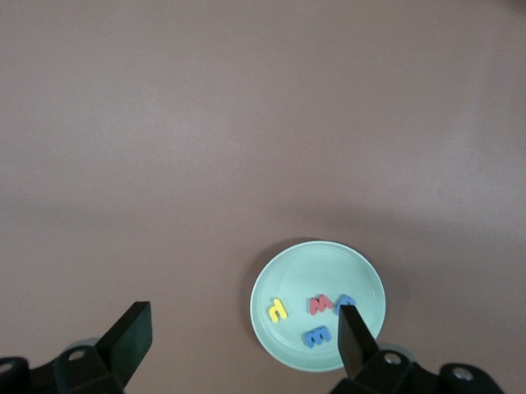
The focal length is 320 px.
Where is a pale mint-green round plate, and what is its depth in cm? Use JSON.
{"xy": [313, 268], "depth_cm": 48.2}
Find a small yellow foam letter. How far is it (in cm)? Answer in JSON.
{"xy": [276, 309], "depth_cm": 48.0}
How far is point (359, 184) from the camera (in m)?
0.476
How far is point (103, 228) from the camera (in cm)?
47.7
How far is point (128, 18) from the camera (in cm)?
45.0
